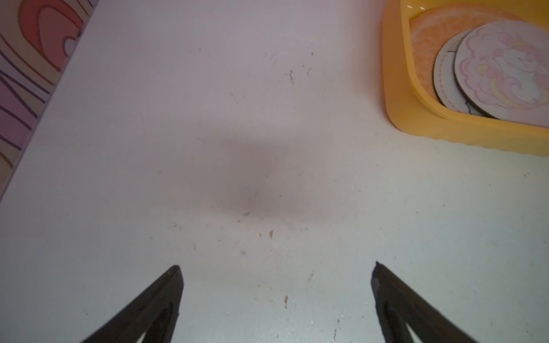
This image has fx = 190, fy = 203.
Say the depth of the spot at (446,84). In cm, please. roughly 25.4 cm
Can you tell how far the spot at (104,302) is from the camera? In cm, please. roughly 19.0 cm
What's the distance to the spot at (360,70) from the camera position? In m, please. roughly 0.278 m
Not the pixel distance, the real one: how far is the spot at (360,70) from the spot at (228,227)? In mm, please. roughly 269 mm
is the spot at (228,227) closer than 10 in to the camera yes
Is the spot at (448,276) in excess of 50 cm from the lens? no
